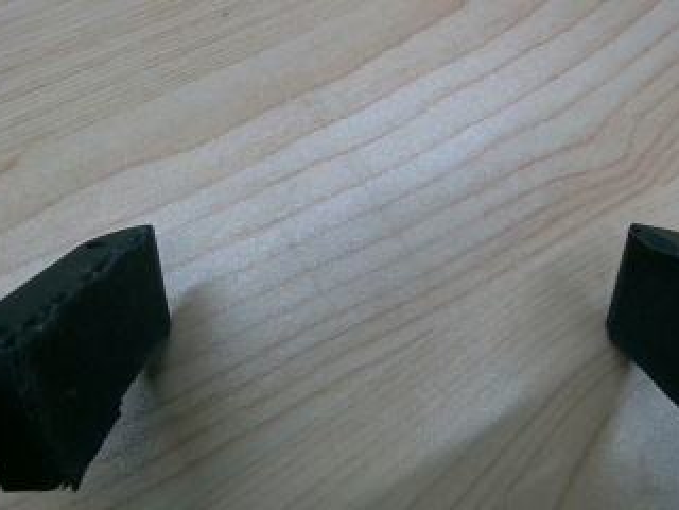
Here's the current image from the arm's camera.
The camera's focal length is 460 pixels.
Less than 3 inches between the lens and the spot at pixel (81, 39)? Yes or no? no
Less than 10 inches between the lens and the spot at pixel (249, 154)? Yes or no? yes
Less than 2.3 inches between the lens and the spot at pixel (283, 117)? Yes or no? no
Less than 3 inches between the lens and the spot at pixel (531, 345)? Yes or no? no
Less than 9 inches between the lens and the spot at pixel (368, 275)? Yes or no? yes
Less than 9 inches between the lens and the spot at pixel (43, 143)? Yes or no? yes
